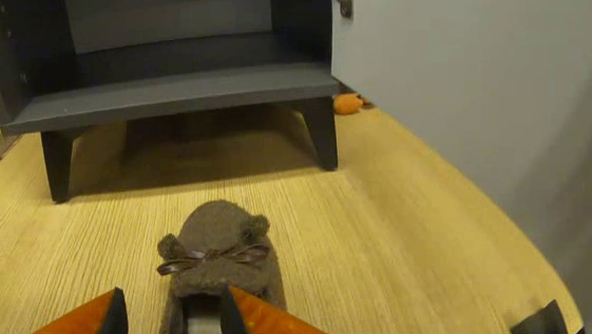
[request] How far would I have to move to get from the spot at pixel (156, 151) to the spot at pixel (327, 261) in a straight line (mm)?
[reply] About 260 millimeters.
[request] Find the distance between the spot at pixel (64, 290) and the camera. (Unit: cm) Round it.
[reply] About 22 centimeters.
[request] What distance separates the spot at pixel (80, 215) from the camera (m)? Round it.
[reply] About 0.29 meters.
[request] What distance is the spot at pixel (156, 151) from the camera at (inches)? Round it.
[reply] About 16 inches.
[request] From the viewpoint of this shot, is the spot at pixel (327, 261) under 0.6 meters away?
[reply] Yes.
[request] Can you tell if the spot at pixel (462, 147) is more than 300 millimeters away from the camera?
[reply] No.
